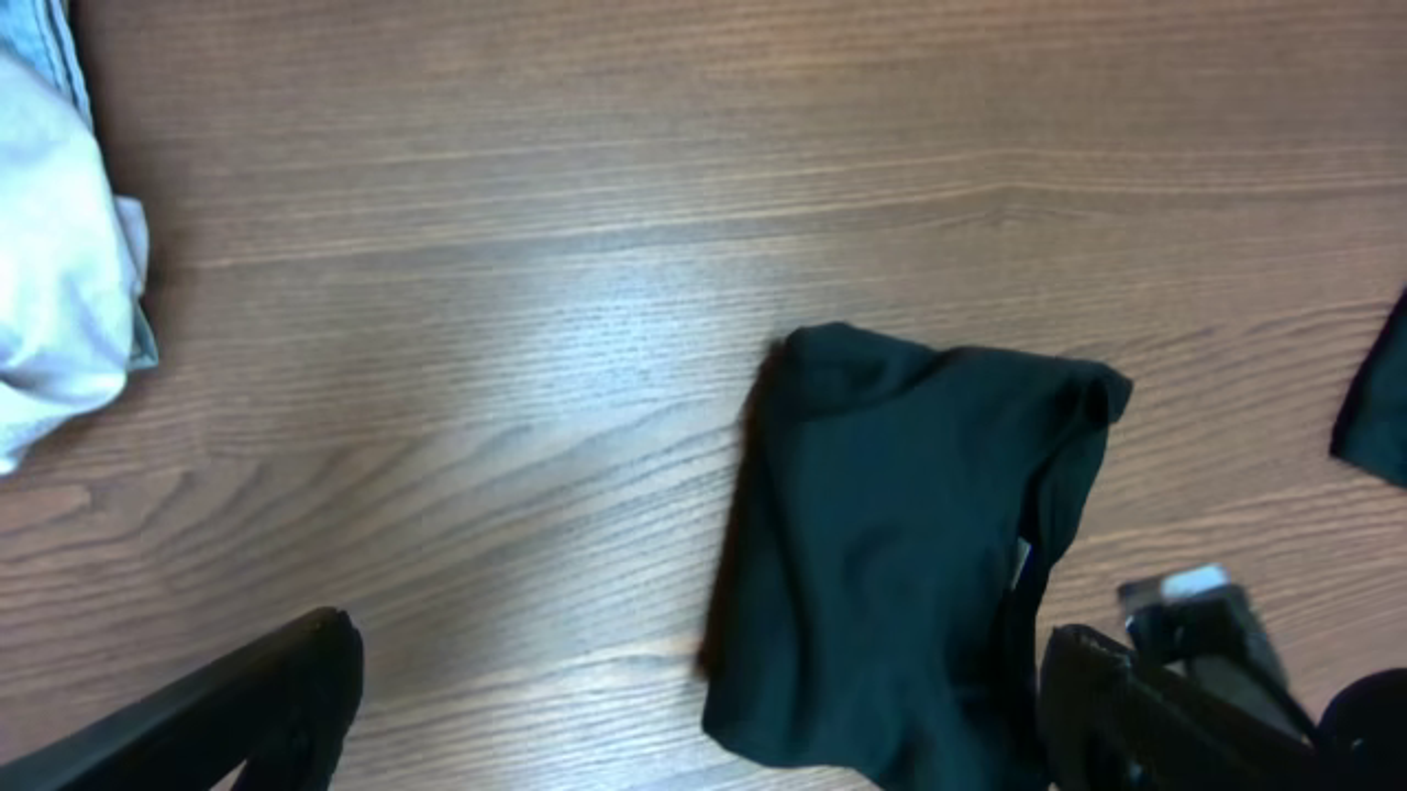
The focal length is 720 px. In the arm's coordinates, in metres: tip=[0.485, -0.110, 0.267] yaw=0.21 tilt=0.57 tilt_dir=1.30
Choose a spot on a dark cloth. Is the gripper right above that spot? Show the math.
Dark cloth: at (926, 451)
Spot straight below the gripper: (546, 488)
Gap right in the image ≈ 0.211 m
Gap up in the image ≈ 0.018 m
Image right, in the arm's axes = (cos(yaw), sin(yaw)) = (cos(0.21), sin(0.21)) = (0.978, 0.208)
Image up, in the arm's axes = (-sin(yaw), cos(yaw)) = (-0.208, 0.978)
Move = gap right × image right + gap up × image up = 0.211 × (0.978, 0.208) + 0.018 × (-0.208, 0.978) = (0.203, 0.061) m
Target = tip + move = (0.485, -0.110) + (0.203, 0.061) = (0.688, -0.049) m
Distance to move = √(0.203² + 0.061²) = 0.212 m
Lined up (within 0.02 m)? 0.212 ≥ 0.02, so no
